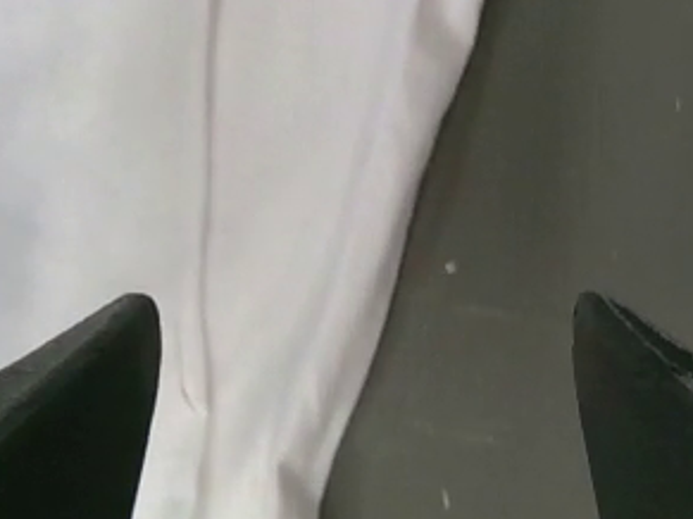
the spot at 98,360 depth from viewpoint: 11.6 cm
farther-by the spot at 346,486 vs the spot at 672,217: 4.2 cm
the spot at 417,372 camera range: 28.7 cm
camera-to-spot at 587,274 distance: 26.8 cm
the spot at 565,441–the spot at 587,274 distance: 5.0 cm
